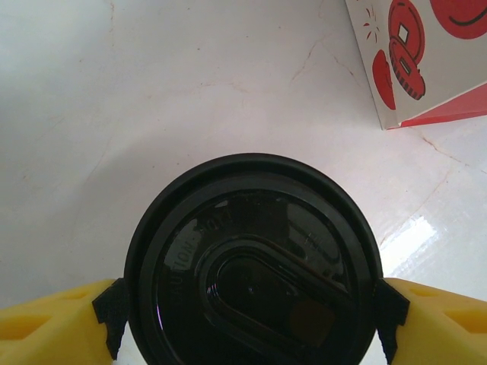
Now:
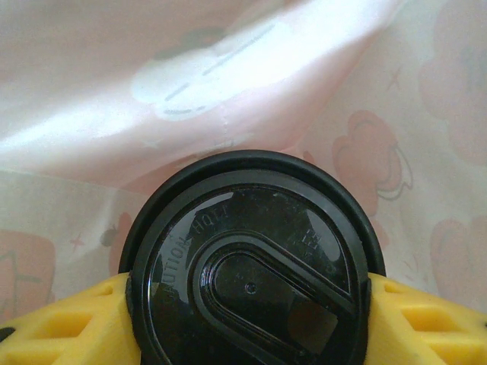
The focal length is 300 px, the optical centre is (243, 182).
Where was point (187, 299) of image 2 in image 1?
moved
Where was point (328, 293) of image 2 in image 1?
moved
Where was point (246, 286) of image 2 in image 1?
moved
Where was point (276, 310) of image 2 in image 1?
moved
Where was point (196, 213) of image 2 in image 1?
moved
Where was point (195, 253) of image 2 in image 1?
moved
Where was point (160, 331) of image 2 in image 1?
moved
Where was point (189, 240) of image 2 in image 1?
moved
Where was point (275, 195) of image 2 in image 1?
moved
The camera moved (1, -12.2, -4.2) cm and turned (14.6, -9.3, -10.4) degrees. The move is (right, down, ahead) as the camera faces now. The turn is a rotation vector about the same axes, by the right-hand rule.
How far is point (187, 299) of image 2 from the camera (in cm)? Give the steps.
Same point in image 1: it moved, so can't triangulate
Depth ≈ 8.9 cm
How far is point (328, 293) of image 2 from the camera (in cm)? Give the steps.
Same point in image 1: it moved, so can't triangulate
Depth ≈ 8.6 cm
